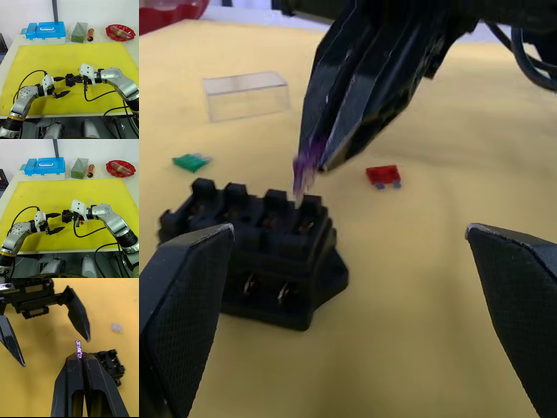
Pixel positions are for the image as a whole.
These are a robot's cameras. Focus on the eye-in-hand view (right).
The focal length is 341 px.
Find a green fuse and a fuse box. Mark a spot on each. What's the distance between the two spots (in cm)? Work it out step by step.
Green fuse: pixel (192, 163), depth ≈ 23.3 cm
Fuse box: pixel (256, 252), depth ≈ 13.4 cm
Offset across the image ≈ 7.7 cm
Depth offset = 23.3 − 13.4 = 9.9 cm
Total distance = √(offset across the image² + depth offset²) = √(7.7² + 9.9²) = 12.5 cm
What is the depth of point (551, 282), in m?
0.07
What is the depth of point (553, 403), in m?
0.06
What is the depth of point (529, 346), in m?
0.07
